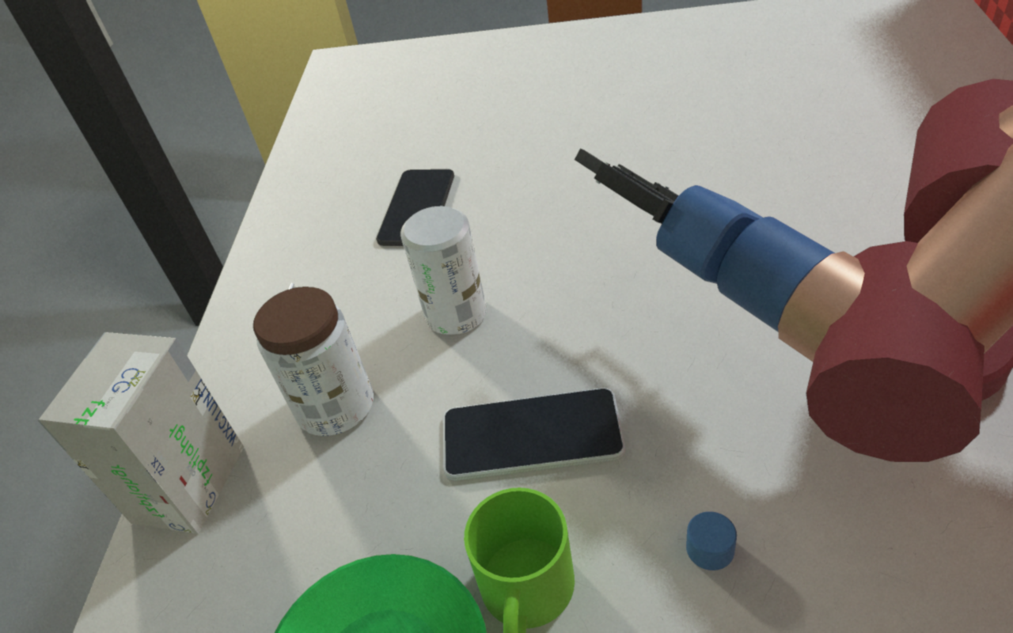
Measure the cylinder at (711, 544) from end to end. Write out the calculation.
True size ~ 4.3 cm
Opposite edges: (711, 511), (711, 570)
Size in the image = 570 - 511 = 59 px
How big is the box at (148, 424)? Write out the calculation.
True size ~ 16.8 cm
Opposite edges: (86, 356), (216, 500)
Size in the image = sqrt((216 - 86)**2 + (500 - 356)**2) = 194 px
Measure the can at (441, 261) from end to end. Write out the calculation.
True size ~ 13.2 cm
Opposite edges: (430, 207), (457, 334)
Size in the image = sqrt((457 - 430)**2 + (334 - 207)**2) = 130 px
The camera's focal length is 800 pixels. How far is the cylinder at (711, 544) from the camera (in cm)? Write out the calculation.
Distance from the camera = focal length * true size / size in the image = 800 * 4.3 / 59 = 58.3 cm
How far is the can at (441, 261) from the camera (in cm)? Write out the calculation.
Distance from the camera = focal length * true size / size in the image = 800 * 13.2 / 130 = 81.2 cm
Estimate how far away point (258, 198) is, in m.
1.04
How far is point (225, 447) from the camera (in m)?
0.73
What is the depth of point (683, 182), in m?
0.95
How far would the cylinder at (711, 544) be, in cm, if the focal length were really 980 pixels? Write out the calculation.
Distance from the camera = focal length * true size / size in the image = 980 * 4.3 / 59 = 71.4 cm
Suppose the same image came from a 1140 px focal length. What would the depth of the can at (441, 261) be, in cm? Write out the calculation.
Distance from the camera = focal length * true size / size in the image = 1140 * 13.2 / 130 = 115.8 cm
